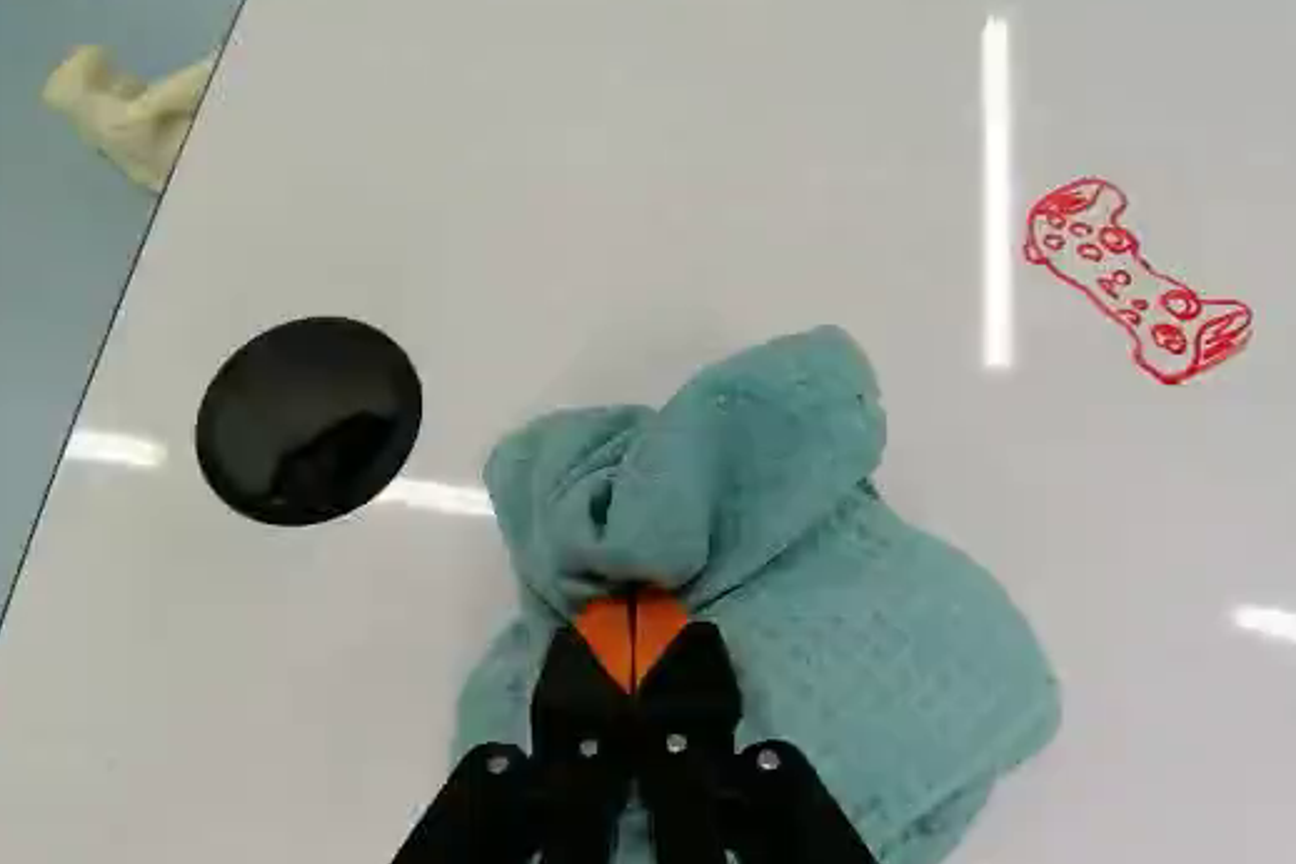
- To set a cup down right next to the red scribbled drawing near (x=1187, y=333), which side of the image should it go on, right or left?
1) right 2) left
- 1
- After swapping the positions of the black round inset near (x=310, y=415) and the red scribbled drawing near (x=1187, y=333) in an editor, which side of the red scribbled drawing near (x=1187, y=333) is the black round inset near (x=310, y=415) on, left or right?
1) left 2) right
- 2
